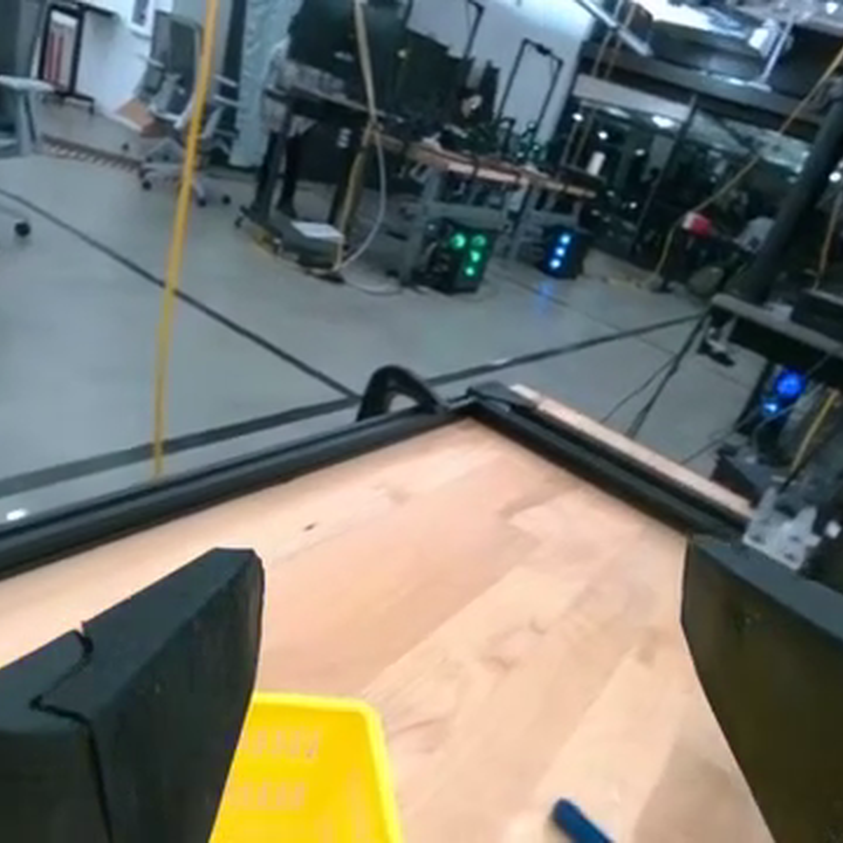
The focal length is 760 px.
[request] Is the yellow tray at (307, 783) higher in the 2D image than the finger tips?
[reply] no
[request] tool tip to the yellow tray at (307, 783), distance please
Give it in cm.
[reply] 22.1
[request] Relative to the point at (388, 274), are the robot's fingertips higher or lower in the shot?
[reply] lower
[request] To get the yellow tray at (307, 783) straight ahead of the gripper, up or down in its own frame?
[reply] down
